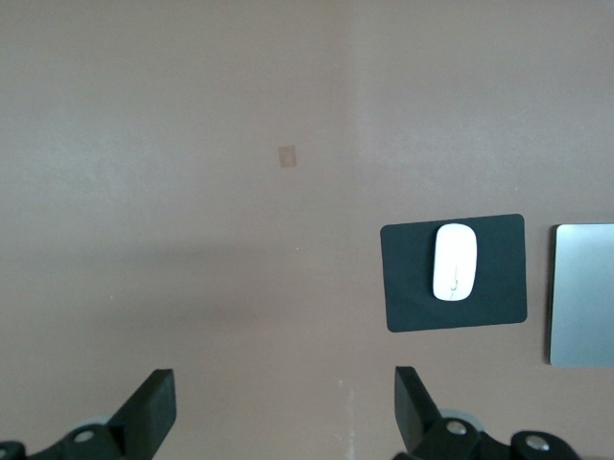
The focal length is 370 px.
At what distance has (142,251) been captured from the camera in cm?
56.1

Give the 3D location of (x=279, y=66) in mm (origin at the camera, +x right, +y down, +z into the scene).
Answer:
(-43, -238, 524)

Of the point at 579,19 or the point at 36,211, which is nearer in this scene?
the point at 579,19

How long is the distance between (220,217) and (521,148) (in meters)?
0.444

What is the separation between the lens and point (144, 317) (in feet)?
1.877

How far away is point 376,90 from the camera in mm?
522

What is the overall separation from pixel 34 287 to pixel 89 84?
1.062ft

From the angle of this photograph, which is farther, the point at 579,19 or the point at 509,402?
the point at 509,402

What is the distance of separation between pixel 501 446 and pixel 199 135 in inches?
20.75

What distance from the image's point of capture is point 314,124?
531 mm

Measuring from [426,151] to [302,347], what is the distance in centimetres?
34.2

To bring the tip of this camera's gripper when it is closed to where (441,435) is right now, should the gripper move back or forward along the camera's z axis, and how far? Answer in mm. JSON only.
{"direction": "back", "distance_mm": 63}

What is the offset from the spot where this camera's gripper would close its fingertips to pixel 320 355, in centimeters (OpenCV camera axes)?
(2.7, 12.2, 40.2)

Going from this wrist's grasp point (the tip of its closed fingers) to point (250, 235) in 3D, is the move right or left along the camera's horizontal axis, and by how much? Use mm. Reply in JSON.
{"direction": "left", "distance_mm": 77}

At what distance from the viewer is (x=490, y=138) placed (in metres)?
0.523

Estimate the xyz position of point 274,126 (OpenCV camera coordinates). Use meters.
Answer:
(-0.050, -0.155, 0.533)

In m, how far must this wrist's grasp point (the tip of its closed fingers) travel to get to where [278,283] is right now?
0.395

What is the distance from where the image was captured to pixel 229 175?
54.4cm

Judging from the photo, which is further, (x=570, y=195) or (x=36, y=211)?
(x=36, y=211)

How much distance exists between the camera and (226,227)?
55.2 cm

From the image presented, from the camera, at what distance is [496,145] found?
0.523 m

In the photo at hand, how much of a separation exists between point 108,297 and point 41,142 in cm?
25.3

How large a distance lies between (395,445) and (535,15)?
65.7cm

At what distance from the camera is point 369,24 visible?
51.3cm

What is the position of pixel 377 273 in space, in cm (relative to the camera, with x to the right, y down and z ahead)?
(10.0, 5.8, 55.0)
